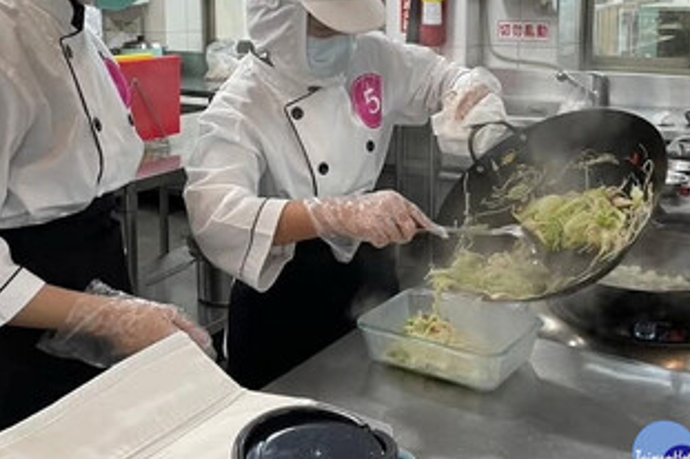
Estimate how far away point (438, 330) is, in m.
1.43
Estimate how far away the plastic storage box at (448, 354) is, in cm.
140.6
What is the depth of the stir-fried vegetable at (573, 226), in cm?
163.1
